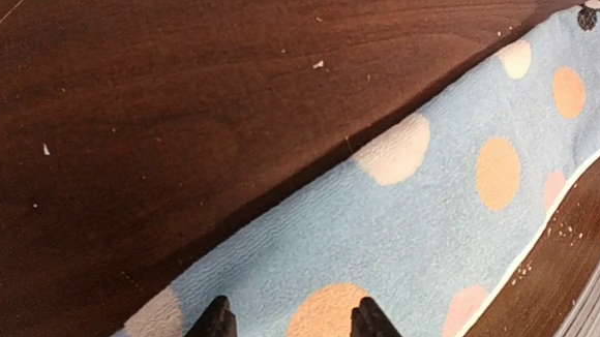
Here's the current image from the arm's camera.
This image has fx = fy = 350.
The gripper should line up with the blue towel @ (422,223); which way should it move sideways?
Right
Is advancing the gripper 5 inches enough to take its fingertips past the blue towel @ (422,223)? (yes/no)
Yes
